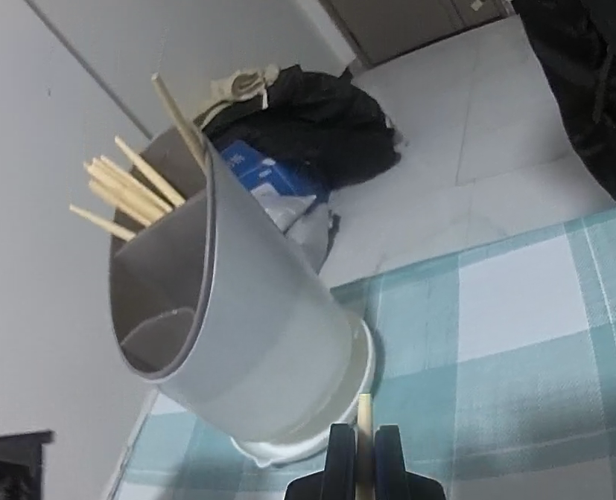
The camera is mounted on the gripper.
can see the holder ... Yes
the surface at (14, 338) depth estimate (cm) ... 90.4
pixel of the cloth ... (576, 399)
